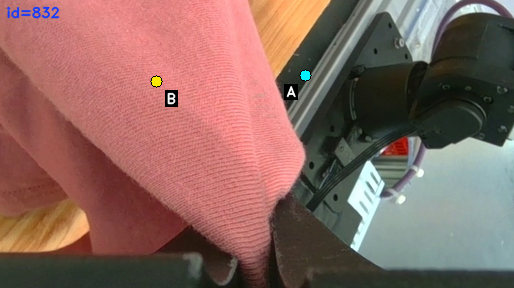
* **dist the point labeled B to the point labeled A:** 300 mm.
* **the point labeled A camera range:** 395 mm.
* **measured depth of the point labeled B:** 105 mm.
